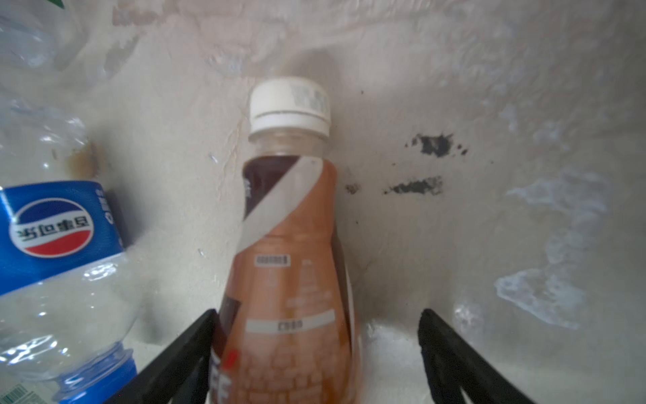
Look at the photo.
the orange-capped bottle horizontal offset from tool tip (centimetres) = left by 0.9
